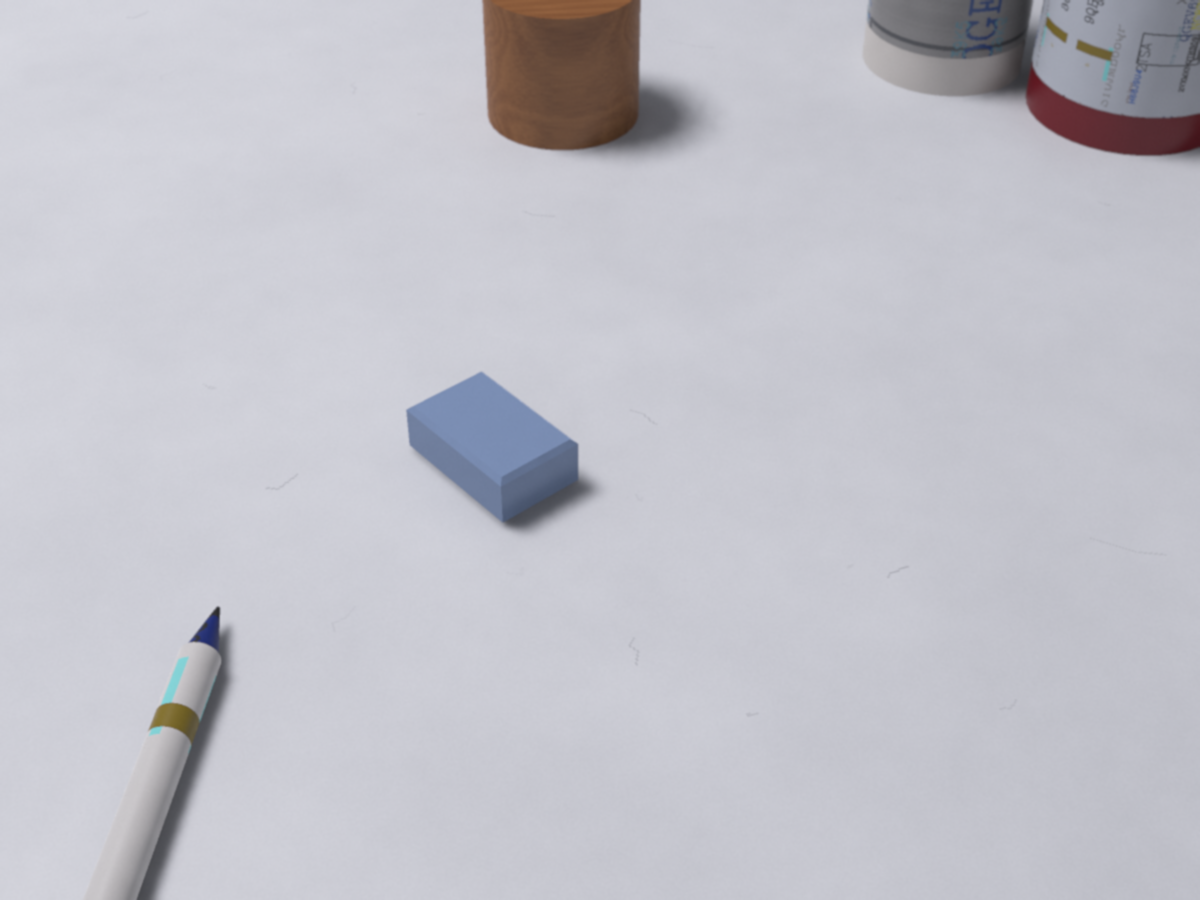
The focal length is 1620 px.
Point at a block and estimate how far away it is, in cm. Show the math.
Location: (493, 445)
Edge pixels: (435, 395), (552, 493)
Span in pixels = sqrt((552 - 435)**2 + (493 - 395)**2) = 153 px
True span ~ 4.2 cm
Distance from the camera = focal length * true span / span in pixels = 1620 * 4.2 / 153 = 44.5 cm
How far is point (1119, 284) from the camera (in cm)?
50.2
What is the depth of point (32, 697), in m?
0.374
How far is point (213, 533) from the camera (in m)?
0.416
